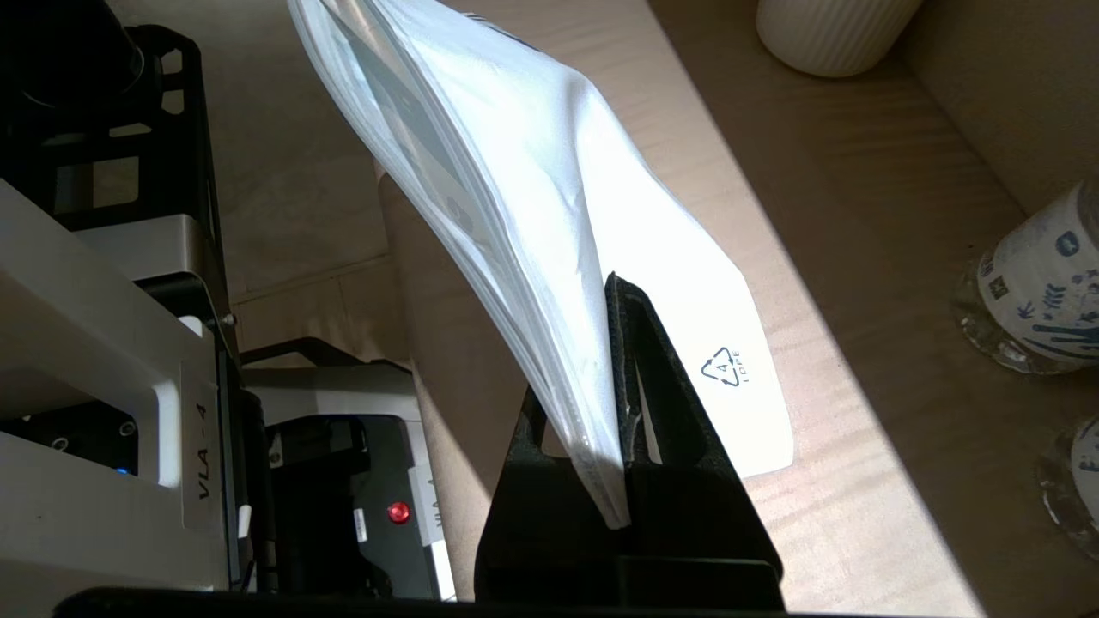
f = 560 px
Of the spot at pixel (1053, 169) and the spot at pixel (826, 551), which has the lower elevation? The spot at pixel (826, 551)
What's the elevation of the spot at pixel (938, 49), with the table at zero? 23 millimeters
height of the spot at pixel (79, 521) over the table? 17 millimeters
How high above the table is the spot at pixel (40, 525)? 37 millimeters
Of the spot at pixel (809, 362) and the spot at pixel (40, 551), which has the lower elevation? The spot at pixel (809, 362)
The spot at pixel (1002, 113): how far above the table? 27 millimeters
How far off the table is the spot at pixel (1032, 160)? 23 millimeters
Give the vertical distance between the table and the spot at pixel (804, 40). 24 millimeters
